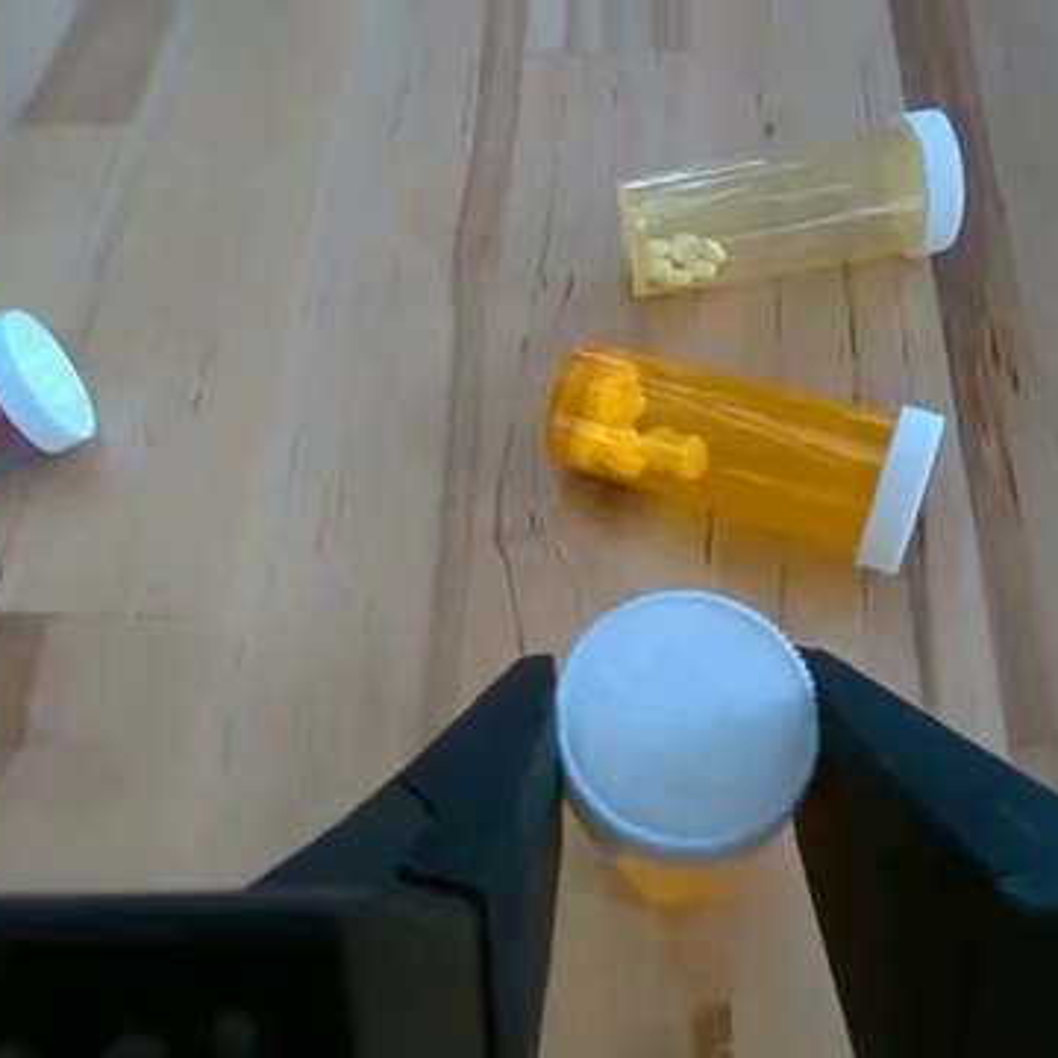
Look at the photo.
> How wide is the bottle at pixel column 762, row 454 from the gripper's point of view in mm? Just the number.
23
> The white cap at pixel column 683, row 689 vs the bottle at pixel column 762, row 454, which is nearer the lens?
white cap
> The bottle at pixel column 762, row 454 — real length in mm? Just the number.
64
